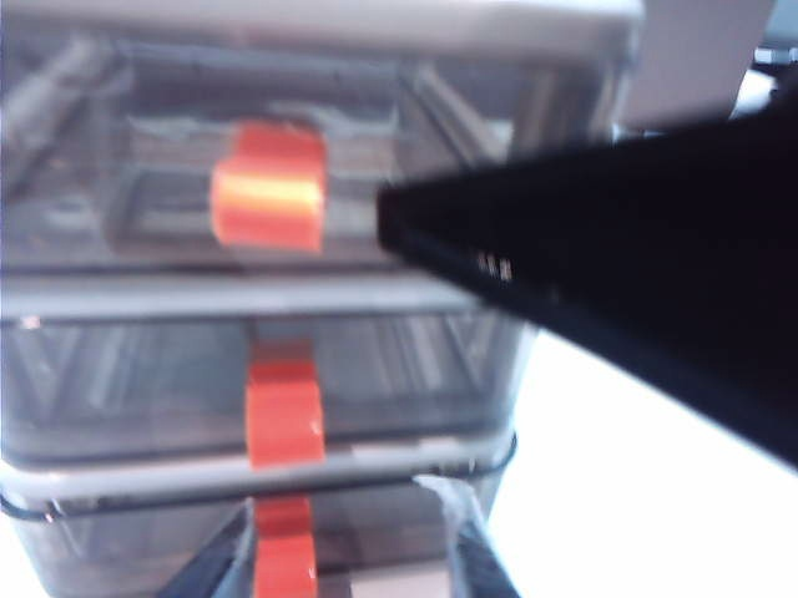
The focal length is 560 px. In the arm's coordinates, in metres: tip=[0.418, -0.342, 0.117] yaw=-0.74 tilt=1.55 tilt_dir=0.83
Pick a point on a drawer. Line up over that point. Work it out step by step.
Drawer: at (150, 373)
Going straight down, the gripper lands: below the picture
Offset right in the picture ≈ -0.049 m
Offset up in the picture ≈ 0.038 m
Picture right, in the arm's axes = (cos(yaw), sin(yaw)) = (cos(-0.74), sin(-0.74)) = (0.738, -0.674)
Picture up, in the arm's axes = (-sin(yaw), cos(yaw)) = (0.674, 0.738)
Move = offset right · picture right + offset up · picture up = -0.049 · (0.738, -0.674) + 0.038 · (0.674, 0.738) = (-0.011, 0.061) m
Goal = tip + move = (0.418, -0.342) + (-0.011, 0.061) = (0.407, -0.281) m
Length of the move = √((-0.011)² + 0.061²) = 0.062 m
Lined up to begin with (within 0.02 m)? 0.062 ≥ 0.02, so no
